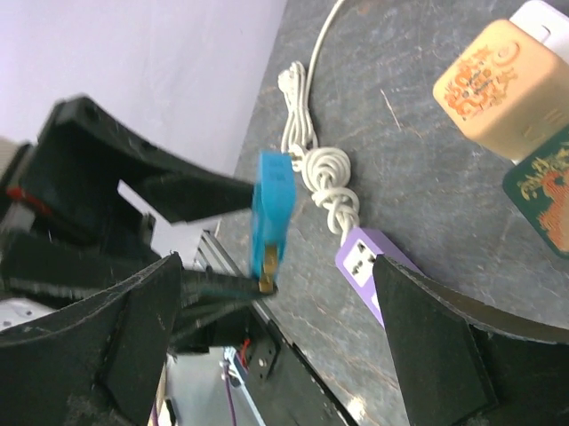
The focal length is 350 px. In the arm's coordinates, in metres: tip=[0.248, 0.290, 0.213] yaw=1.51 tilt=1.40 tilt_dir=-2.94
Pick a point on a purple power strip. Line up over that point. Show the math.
Purple power strip: at (364, 244)
Going straight down, the gripper lands at: (507, 297)
Error right in the image ≈ -0.097 m
Error up in the image ≈ 0.060 m
Image right, in the arm's axes = (cos(yaw), sin(yaw)) = (cos(1.51), sin(1.51)) = (0.061, 0.998)
Image up, in the arm's axes = (-sin(yaw), cos(yaw)) = (-0.998, 0.061)
Move = error right × image right + error up × image up = -0.097 × (0.061, 0.998) + 0.060 × (-0.998, 0.061) = (-0.066, -0.093) m
Goal = tip + move = (0.248, 0.290) + (-0.066, -0.093) = (0.182, 0.197) m
Length of the move = √((-0.066)² + (-0.093)²) = 0.114 m
Already lined up (within 0.02 m)? 0.114 ≥ 0.02, so no
